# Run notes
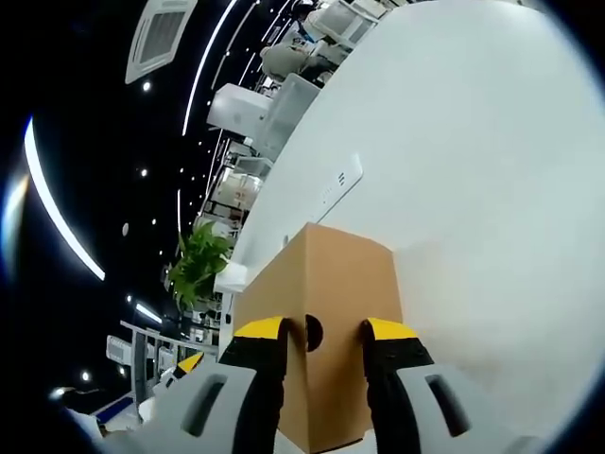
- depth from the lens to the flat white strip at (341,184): 30.6 cm.
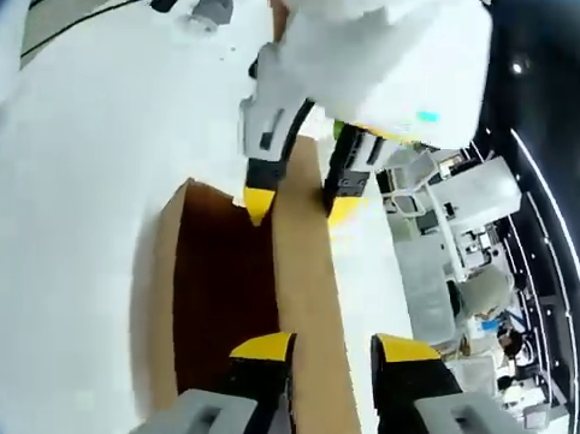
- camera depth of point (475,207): 403.8 cm.
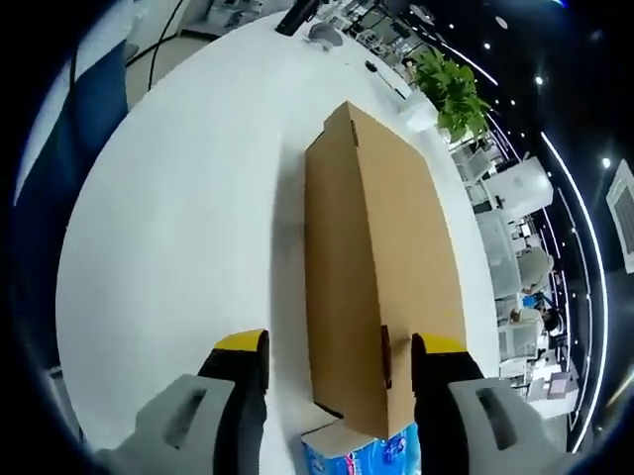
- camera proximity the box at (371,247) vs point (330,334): The box at (371,247).
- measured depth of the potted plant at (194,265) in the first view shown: 64.4 cm.
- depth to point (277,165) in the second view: 15.3 cm.
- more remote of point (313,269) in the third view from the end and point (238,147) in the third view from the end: Point (238,147) in the third view from the end.
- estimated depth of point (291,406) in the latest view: 14.5 cm.
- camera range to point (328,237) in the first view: 14.0 cm.
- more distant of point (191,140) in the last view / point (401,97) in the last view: Point (401,97) in the last view.
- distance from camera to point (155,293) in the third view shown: 11.6 cm.
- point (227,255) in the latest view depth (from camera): 16.4 cm.
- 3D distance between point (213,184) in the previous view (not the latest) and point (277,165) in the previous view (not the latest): 28.8 cm.
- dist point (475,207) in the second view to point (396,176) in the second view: 302.6 cm.
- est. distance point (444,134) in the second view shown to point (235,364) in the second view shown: 11.3 cm.
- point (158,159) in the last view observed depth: 14.1 cm.
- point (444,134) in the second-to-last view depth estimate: 7.7 cm.
